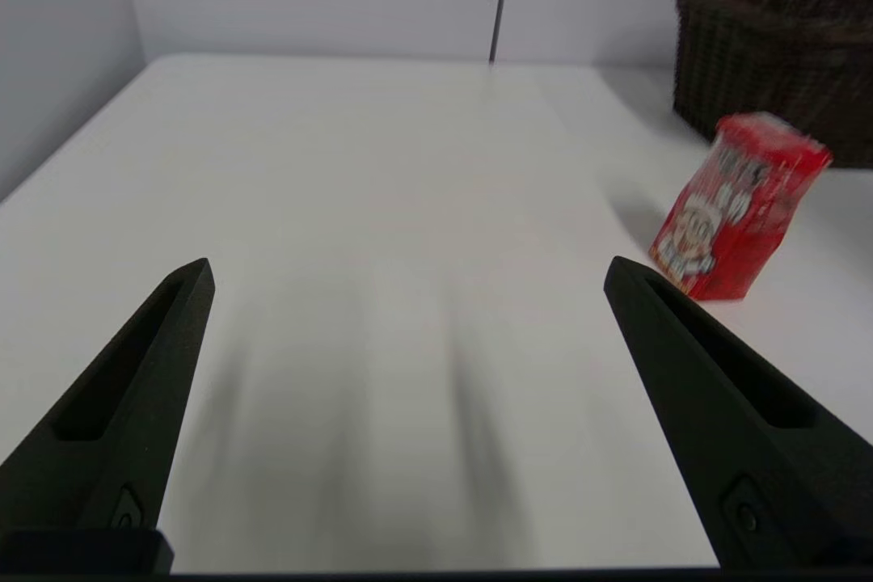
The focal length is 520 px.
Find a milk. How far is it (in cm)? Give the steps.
Pixel: (738, 211)
Opposite edges: (689, 180), (783, 237)
Apparent size = √((783 - 689)² + (237 - 180)²) = 110 px
Actual size ≈ 5.3 cm
Distance = focal length · actual size / apparent size = 520 · 5.3 / 110 = 25.1 cm
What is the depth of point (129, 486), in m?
0.075
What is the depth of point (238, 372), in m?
0.240
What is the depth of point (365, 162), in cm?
40.1
